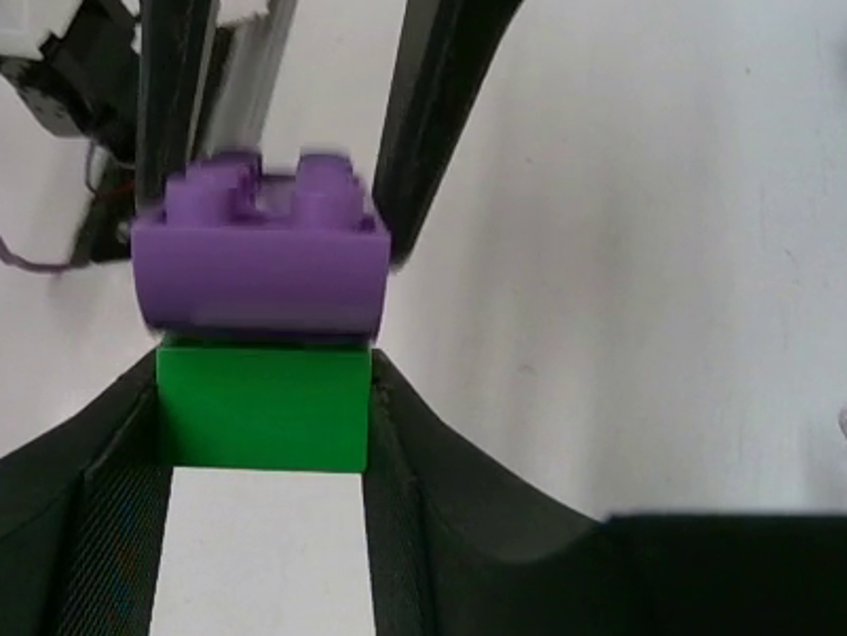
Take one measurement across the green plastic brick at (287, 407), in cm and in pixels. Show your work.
True size ≈ 3.0 cm
Edge pixels: (161, 403), (368, 410)
Size in the image = √((368 − 161)² + (410 − 403)²) = 207 px
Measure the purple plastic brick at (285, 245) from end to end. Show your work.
True size ≈ 3.2 cm
Edge pixels: (131, 242), (389, 248)
Size in the image = √((389 − 131)² + (248 − 242)²) = 258 px
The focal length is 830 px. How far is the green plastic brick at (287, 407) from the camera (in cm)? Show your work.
Depth = focal length × true size / size in the image = 830 × 3.0 / 207 = 12.0 cm
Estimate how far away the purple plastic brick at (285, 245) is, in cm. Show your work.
Depth = focal length × true size / size in the image = 830 × 3.2 / 258 = 10.3 cm
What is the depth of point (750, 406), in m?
0.318
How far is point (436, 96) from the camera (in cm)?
11.7
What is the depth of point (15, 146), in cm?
75.2
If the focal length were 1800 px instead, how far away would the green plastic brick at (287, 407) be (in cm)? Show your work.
Depth = focal length × true size / size in the image = 1800 × 3.0 / 207 = 26.1 cm
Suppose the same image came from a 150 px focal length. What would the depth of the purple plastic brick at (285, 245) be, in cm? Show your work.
Depth = focal length × true size / size in the image = 150 × 3.2 / 258 = 1.9 cm
